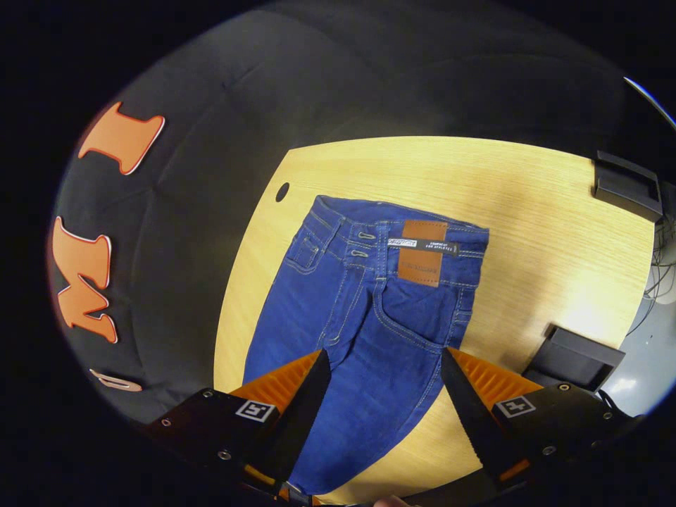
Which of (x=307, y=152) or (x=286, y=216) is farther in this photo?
(x=307, y=152)

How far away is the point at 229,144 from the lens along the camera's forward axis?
20.23 inches

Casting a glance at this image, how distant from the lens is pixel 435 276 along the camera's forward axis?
172 mm

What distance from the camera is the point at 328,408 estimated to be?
0.23m

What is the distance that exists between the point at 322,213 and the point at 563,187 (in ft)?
1.09

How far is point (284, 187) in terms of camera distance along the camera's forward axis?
0.56 metres

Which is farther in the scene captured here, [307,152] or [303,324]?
[307,152]

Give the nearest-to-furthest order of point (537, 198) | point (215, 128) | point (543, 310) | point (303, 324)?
point (543, 310), point (537, 198), point (303, 324), point (215, 128)

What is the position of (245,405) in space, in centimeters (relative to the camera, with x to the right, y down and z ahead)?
(-4.4, 7.1, 7.0)

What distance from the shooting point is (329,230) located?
33.5 cm

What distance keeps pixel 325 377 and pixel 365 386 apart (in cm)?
10.6

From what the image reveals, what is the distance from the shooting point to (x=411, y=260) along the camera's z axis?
0.19 m

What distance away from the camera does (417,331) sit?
184mm

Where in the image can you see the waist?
(399, 219)

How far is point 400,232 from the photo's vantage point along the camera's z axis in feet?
0.67

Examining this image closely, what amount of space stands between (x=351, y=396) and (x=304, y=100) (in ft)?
2.60

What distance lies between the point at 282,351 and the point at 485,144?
448 millimetres

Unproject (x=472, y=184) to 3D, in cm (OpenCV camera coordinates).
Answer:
(14.2, -8.8, 20.5)
